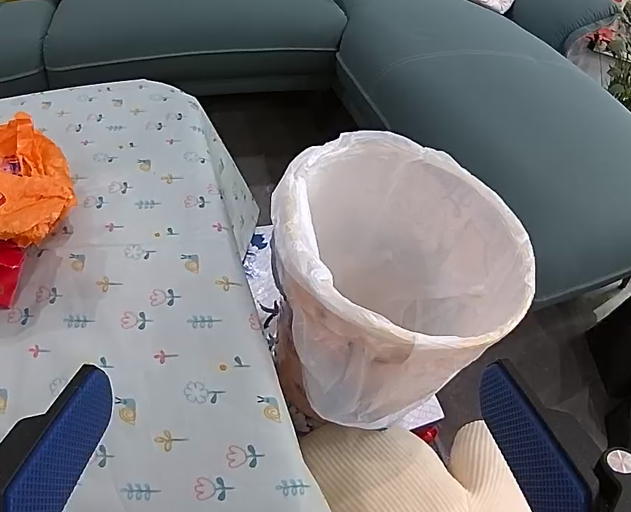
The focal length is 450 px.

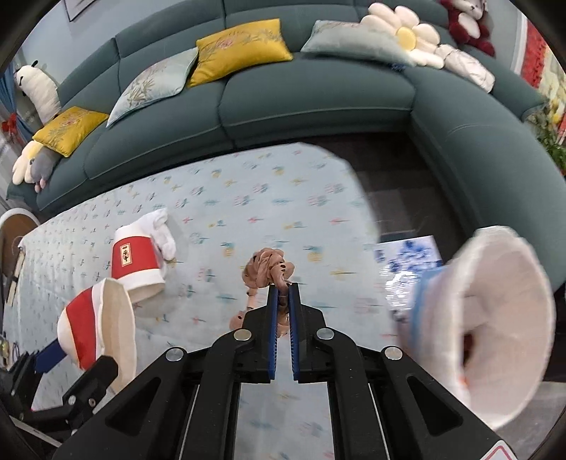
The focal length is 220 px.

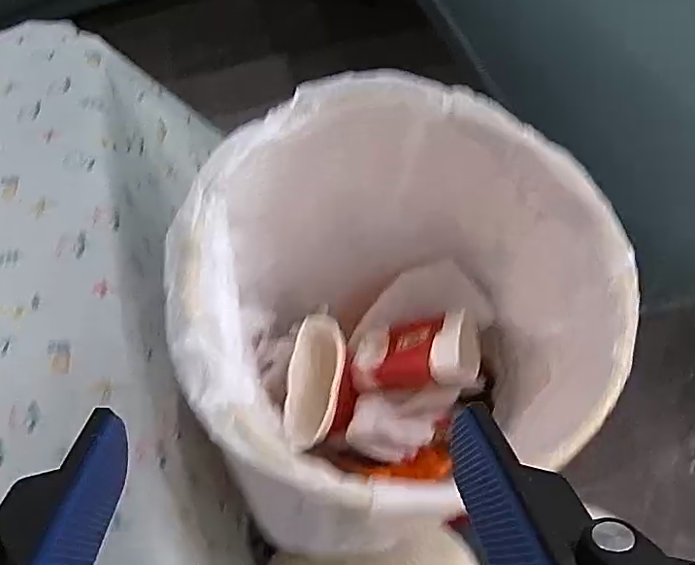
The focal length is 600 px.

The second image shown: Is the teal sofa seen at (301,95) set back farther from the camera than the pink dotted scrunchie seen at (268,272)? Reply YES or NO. YES
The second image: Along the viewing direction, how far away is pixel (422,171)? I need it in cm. Roughly 83.8 cm.
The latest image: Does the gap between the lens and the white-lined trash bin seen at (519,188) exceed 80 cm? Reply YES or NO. NO
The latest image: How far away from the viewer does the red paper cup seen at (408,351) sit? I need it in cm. Maybe 43.6 cm.
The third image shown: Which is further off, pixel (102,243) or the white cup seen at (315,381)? I'd go with the white cup seen at (315,381).
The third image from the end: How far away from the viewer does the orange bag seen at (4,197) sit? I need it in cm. Its depth is about 30.9 cm.
